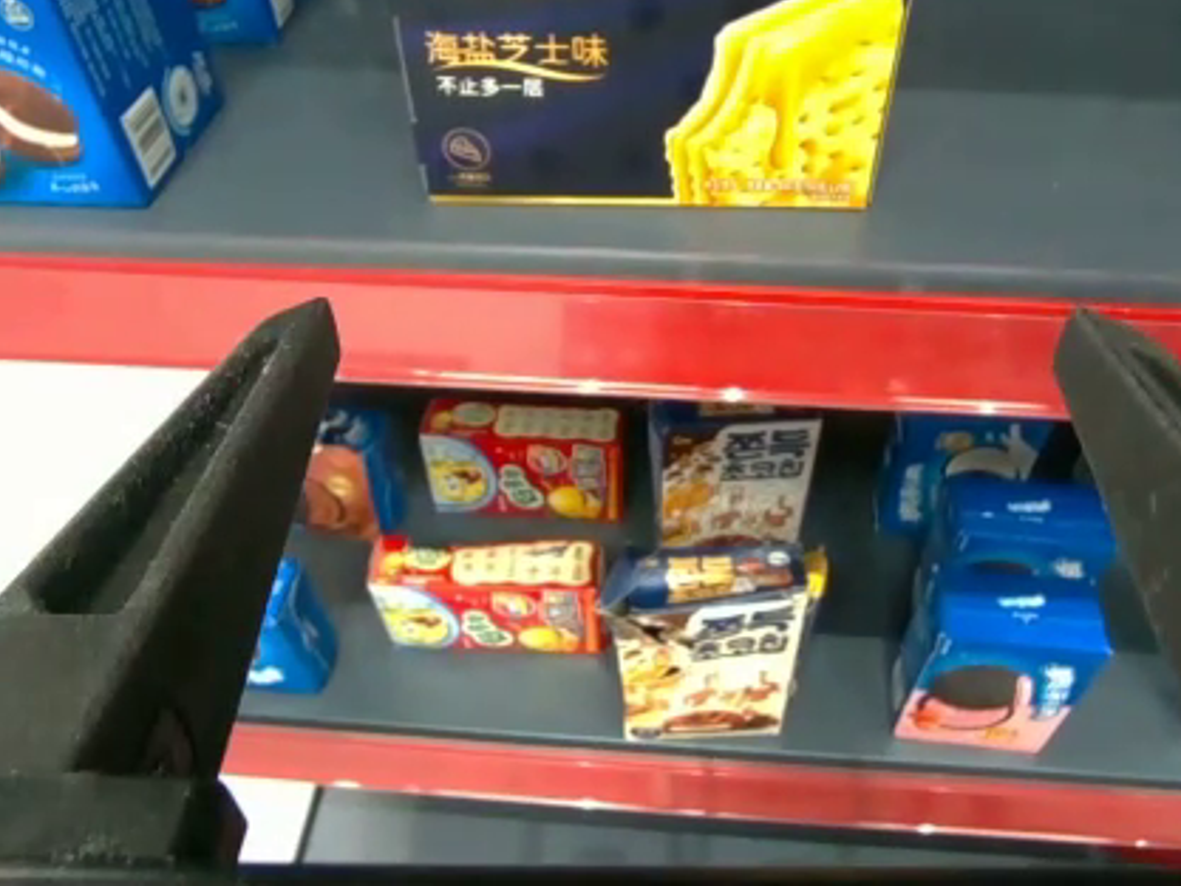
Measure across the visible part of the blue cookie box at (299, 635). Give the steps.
Actual span ≈ 7.4 cm
Edge pixels: (285, 693), (313, 586)
Apparent span = √((313 − 285)² + (693 − 586)²) = 111 px
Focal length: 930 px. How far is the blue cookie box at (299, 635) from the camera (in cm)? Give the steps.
Depth = focal length × actual span ÷ apparent span = 930 × 7.4 ÷ 111 = 62.0 cm
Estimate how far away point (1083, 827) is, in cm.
61.2
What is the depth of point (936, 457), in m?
0.622
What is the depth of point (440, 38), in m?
0.288
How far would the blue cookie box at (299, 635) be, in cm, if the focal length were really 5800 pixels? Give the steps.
Depth = focal length × actual span ÷ apparent span = 5800 × 7.4 ÷ 111 = 386.7 cm
